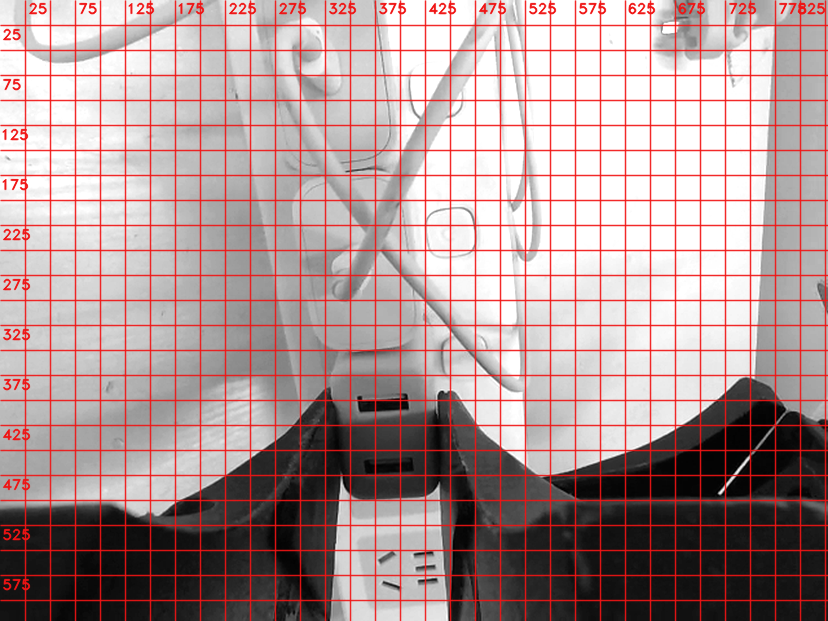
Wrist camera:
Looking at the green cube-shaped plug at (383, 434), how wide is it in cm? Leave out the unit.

2.5

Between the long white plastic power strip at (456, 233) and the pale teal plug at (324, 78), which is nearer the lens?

pale teal plug

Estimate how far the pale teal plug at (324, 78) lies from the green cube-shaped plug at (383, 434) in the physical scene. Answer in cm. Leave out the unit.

8.8

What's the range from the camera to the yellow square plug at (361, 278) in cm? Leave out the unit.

11.2

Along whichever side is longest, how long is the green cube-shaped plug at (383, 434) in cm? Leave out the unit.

3.9

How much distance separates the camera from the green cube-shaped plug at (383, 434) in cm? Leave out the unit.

12.7

